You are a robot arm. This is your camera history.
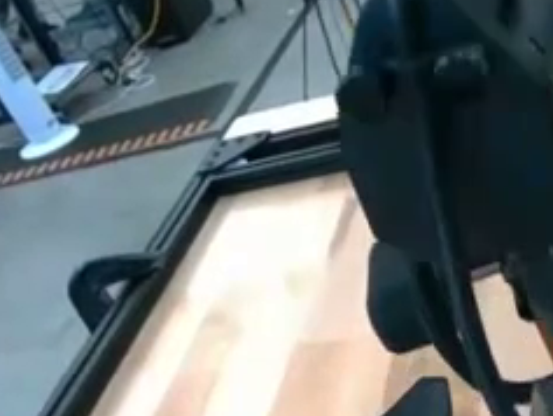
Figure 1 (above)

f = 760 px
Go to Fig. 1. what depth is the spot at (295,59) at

3.74 meters.

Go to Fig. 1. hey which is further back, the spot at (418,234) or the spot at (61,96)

The spot at (61,96).

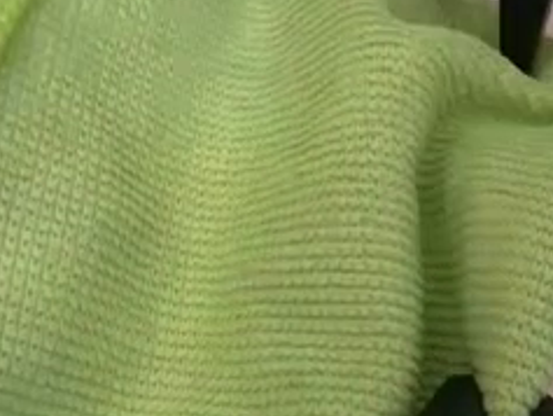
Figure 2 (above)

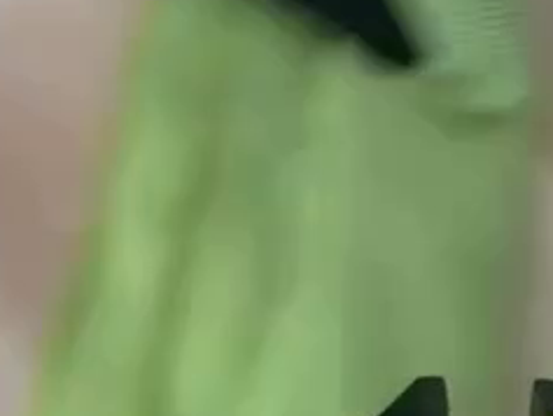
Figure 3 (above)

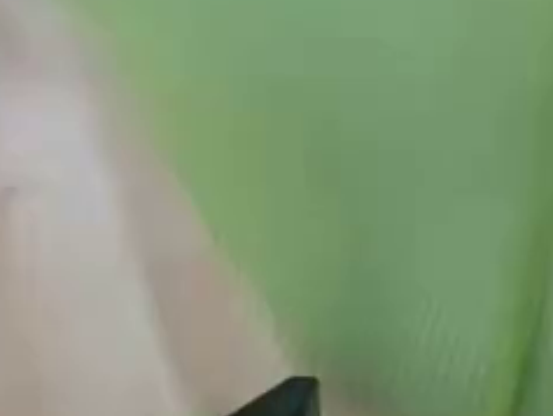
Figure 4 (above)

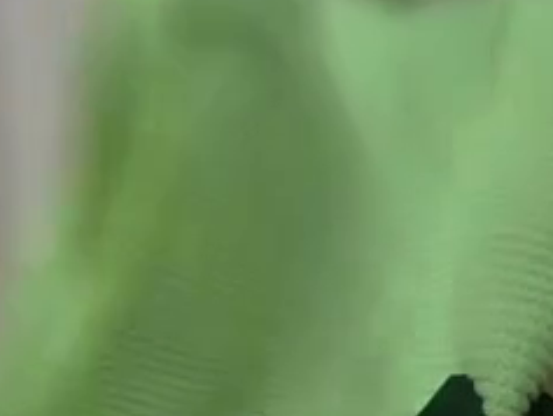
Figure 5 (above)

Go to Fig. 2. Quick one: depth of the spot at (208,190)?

0.14 meters.

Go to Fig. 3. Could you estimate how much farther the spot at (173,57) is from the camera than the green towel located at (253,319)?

0.03 meters.

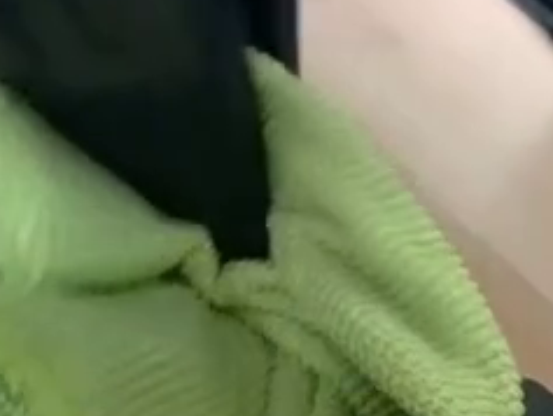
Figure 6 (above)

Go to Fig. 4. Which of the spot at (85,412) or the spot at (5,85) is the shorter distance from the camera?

The spot at (85,412).

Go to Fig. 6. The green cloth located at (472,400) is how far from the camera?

0.09 meters.

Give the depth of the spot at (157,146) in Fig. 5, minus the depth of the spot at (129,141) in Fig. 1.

-3.52 meters.

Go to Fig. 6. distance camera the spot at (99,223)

0.12 meters.

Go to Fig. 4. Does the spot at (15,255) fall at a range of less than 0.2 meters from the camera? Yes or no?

No.

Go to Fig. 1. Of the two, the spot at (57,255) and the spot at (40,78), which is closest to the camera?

The spot at (57,255).

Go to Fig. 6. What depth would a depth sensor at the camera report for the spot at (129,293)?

0.12 meters.

